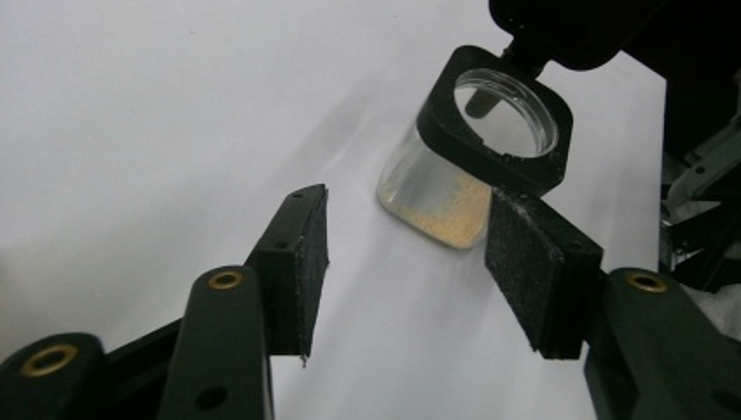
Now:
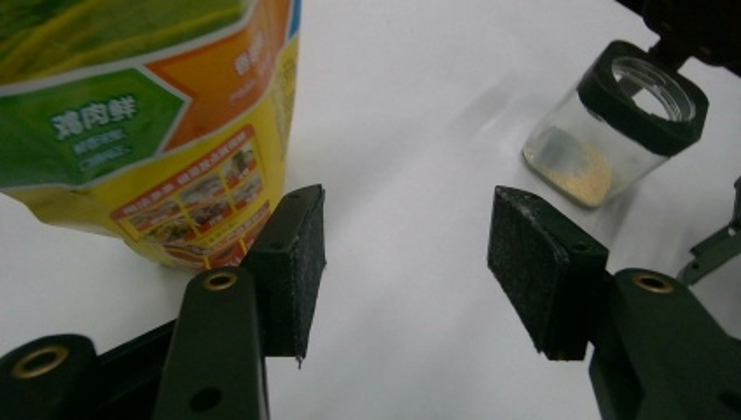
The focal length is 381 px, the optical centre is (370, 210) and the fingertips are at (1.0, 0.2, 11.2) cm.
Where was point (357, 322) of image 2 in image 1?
out of view
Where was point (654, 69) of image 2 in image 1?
[510, 79]
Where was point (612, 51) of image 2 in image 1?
[456, 63]
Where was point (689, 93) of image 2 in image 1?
[551, 110]
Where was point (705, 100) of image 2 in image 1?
[568, 117]
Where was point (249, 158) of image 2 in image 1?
out of view
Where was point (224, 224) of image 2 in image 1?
out of view
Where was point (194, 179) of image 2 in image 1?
out of view
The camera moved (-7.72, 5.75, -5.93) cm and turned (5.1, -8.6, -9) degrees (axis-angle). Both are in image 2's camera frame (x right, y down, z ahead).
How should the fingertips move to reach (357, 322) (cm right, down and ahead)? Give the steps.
Same point in image 1: out of view, so can't triangulate
Depth: about 20.2 cm
Right of the camera = (x - centre x) * depth / focal length = (357 - 370) * 20.2 / 381 = -0.7 cm
Down from the camera = (y - centre y) * depth / focal length = (322 - 210) * 20.2 / 381 = 5.9 cm
Offset = (right, down, depth) - fingertips = (-0.7, 5.9, 20.2) - (1.0, 0.2, 11.2) = (-1.7, 5.7, 9.0) cm
Between the fingers? no
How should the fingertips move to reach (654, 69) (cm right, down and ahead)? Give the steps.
Same point in image 1: (510, 79)
Lens distortion: small
Corrected for the turn = (510, 79) rotated by (-5.1, 8.6, 9) degrees = (592, 137)
Shift in y = 137 - 69 = 68 px
Pixels from centre = 137 - 210 = -73 px
Depth = (focal length * move down - pixels from centre * move ahead) / shift = (381 * 5.75 - (-73) * (-5.93)) / 68 = (2190.75 - 432.89) / 68 = 1757.86 / 68 = 25.9 cm
Right of the camera: about 19.6 cm
Down from the camera: about -9.7 cm
Offset = (right, down, depth) - fingertips = (19.6, -9.7, 25.9) - (1.0, 0.2, 11.2) = (18.6, -9.9, 14.7) cm
Between the fingers? no
